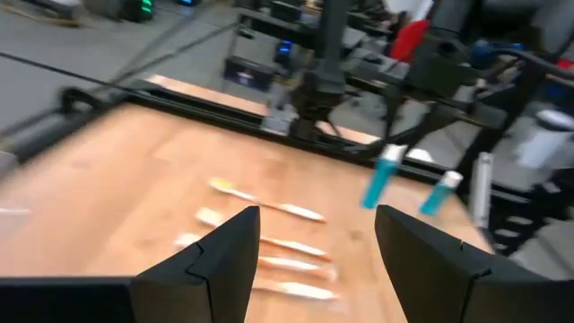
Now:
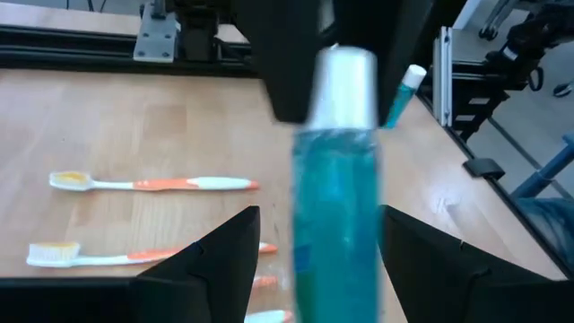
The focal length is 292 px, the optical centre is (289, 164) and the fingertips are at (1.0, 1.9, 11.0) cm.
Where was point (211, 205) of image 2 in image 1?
[294, 222]
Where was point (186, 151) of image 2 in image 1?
[285, 189]
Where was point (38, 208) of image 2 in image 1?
[202, 193]
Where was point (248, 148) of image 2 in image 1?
[323, 198]
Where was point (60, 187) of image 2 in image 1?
[214, 186]
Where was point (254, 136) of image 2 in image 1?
[328, 193]
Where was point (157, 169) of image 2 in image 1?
[266, 193]
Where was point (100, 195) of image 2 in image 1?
[234, 197]
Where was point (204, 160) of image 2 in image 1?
[293, 196]
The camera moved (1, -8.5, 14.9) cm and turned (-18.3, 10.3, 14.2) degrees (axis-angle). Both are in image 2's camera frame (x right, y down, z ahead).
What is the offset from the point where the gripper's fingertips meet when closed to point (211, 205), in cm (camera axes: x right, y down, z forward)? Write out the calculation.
Same point in image 1: (294, 222)
Lens distortion: small
With the camera's turn undone = (294, 222) rotated by (18.3, -10.3, -14.2) degrees = (244, 132)
Disparity in y = 132 − 205 = -73 px
Pixels from centre = 132 − 164 = -32 px
Depth = (focal length × move down − pixels from centre × move ahead) / disparity = (292 × (-8.5) − (-32) × 14.9) / (-73) = (-2482 − (-476.8)) / (-73) = -2005.2 / (-73) = 27.5 cm
Right of the camera = (x − centre x) × depth / focal length = (211 − 289) × 27.5 / 292 = -7.3 cm
Down from the camera = (y − centre y) × depth / focal length = (205 − 164) × 27.5 / 292 = 3.9 cm
From the fingertips = (right, down, depth) − fingertips = (-7.3, 3.9, 27.5) − (1.0, 1.9, 11.0) = (-8.3, 2.0, 16.5) cm
Between the fingers? no
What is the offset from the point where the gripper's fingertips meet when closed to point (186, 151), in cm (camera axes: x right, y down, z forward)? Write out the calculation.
Same point in image 1: (285, 189)
Lens distortion: small
With the camera's turn undone = (285, 189) rotated by (18.3, -10.3, -14.2) degrees = (226, 102)
Disparity in y = 102 − 151 = -49 px
Pixels from centre = 102 − 164 = -62 px
Depth = (focal length × move down − pixels from centre × move ahead) / disparity = (292 × (-8.5) − (-62) × 14.9) / (-49) = (-2482 − (-923.8)) / (-49) = -1558.2 / (-49) = 31.8 cm
Right of the camera = (x − centre x) × depth / focal length = (186 − 289) × 31.8 / 292 = -11.2 cm
Down from the camera = (y − centre y) × depth / focal length = (151 − 164) × 31.8 / 292 = -1.4 cm
From the fingertips = (right, down, depth) − fingertips = (-11.2, -1.4, 31.8) − (1.0, 1.9, 11.0) = (-12.2, -3.3, 20.8) cm
Between the fingers? no
